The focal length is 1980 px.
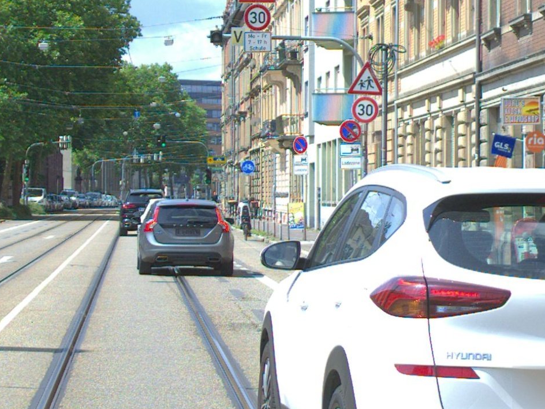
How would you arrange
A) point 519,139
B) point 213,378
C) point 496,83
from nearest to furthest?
1. point 213,378
2. point 519,139
3. point 496,83

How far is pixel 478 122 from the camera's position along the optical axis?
45203 mm

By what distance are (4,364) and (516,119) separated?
66.2 feet

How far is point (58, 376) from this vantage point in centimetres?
1627

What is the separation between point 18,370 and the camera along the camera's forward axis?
54.2 feet

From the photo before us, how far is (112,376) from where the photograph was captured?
53.9 feet

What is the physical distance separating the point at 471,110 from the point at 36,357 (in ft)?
98.0

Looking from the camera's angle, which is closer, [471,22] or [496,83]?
[496,83]

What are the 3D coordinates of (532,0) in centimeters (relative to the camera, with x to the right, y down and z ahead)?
(516, -402, 3920)

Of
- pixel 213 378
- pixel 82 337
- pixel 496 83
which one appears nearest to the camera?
pixel 213 378

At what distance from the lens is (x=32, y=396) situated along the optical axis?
14613mm

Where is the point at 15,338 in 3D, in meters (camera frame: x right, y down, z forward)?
(-2.61, 1.36, 20.15)

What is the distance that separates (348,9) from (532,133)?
3921 centimetres

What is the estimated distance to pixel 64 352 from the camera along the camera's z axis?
1881 centimetres

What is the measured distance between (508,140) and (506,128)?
0.87ft

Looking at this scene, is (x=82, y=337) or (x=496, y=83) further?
(x=496, y=83)

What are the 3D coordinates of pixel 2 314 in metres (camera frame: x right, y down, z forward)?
(-3.25, 1.32, 23.84)

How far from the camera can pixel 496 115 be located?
1688 inches

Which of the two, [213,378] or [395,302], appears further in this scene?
[213,378]

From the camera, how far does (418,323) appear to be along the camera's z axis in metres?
7.26

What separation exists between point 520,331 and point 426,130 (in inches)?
1842

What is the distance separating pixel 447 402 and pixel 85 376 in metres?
9.46

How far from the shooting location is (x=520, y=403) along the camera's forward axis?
717cm
